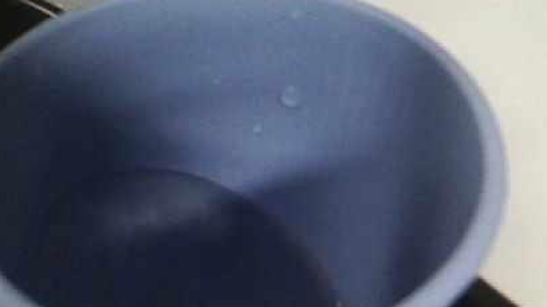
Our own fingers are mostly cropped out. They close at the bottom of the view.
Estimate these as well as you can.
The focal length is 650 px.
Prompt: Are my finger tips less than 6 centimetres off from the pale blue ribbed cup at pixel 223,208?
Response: yes

